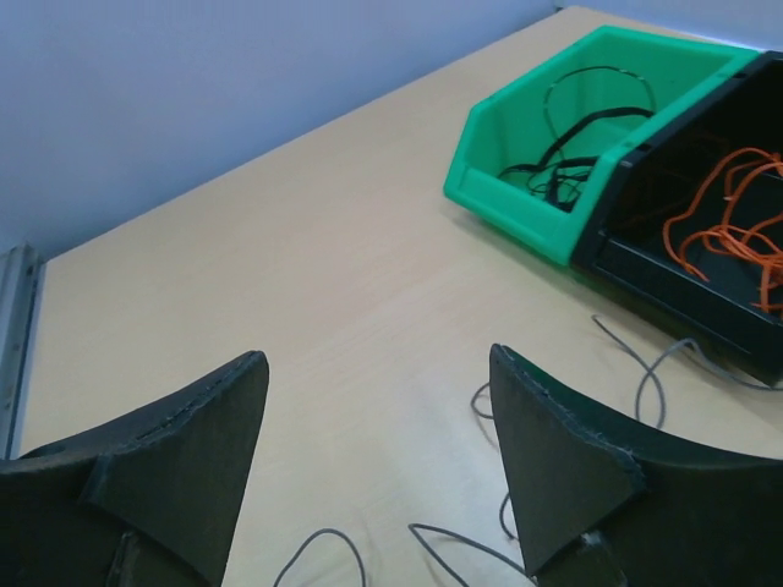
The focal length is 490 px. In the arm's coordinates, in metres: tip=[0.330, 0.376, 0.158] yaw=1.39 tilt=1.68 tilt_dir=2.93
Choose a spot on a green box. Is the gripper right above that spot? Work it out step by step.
Green box: pixel (507, 133)
Going straight down, the gripper lands at: (445, 522)
Error right in the image ≈ 0.076 m
Error up in the image ≈ 0.233 m
Image right, in the arm's axes = (cos(yaw), sin(yaw)) = (cos(1.39), sin(1.39)) = (0.180, 0.984)
Image up, in the arm's axes = (-sin(yaw), cos(yaw)) = (-0.984, 0.180)
Move = error right * image right + error up * image up = 0.076 * (0.180, 0.984) + 0.233 * (-0.984, 0.180) = (-0.216, 0.117) m
New position = tip + move = (0.330, 0.376) + (-0.216, 0.117) = (0.114, 0.493) m
Length of the move = sqrt((-0.216)^2 + 0.117^2) = 0.246 m
Lined up (within 0.02 m)? 0.246 >= 0.02, so no
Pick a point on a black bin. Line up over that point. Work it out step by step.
Black bin: pixel (653, 184)
Going straight down, the gripper lands at: (445, 522)
Error right in the image ≈ 0.143 m
Error up in the image ≈ 0.145 m
Image right, in the arm's axes = (cos(yaw), sin(yaw)) = (cos(1.39), sin(1.39)) = (0.180, 0.984)
Image up, in the arm's axes = (-sin(yaw), cos(yaw)) = (-0.984, 0.180)
Move = error right * image right + error up * image up = 0.143 * (0.180, 0.984) + 0.145 * (-0.984, 0.180) = (-0.117, 0.167) m
New position = tip + move = (0.330, 0.376) + (-0.117, 0.167) = (0.213, 0.543) m
Length of the move = sqrt((-0.117)^2 + 0.167^2) = 0.204 m
Lined up before moving (within 0.02 m)? 0.204 >= 0.02, so no
